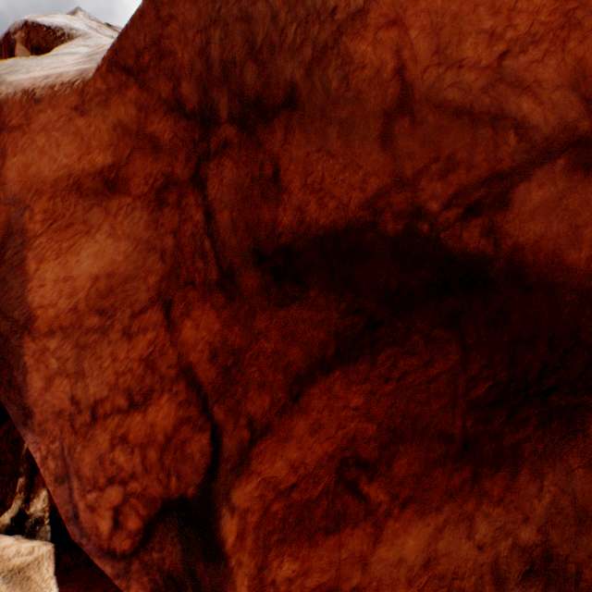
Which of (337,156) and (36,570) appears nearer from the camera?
(337,156)

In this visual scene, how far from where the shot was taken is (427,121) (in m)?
1.55

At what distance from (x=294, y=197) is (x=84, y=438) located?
3086 millimetres

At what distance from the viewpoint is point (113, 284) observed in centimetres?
313

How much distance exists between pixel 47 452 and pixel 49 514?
336 inches

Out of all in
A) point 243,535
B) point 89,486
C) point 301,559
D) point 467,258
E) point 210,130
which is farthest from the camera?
point 89,486

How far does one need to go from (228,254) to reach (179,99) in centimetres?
150

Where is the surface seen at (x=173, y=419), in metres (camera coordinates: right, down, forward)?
(-1.01, 1.02, 2.45)

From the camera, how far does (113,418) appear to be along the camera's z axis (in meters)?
2.77

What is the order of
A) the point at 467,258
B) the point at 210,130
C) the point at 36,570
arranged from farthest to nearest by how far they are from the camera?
the point at 36,570 > the point at 210,130 > the point at 467,258

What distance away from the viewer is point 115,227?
10.2 ft

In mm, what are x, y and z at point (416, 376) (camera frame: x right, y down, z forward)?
(686, 455, 1682)

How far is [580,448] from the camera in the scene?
1.35 m

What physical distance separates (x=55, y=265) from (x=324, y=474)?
3.36 meters

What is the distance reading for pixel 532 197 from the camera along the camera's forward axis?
1.38 meters

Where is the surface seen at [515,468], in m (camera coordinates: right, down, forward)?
(1.09, 0.85, 1.46)

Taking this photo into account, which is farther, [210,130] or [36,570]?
[36,570]

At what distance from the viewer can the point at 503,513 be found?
4.72 ft

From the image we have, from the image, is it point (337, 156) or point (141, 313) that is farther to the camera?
point (141, 313)

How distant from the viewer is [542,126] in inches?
52.3

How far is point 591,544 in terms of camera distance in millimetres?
1240

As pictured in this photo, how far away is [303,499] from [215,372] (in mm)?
1070

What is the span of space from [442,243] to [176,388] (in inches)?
89.3
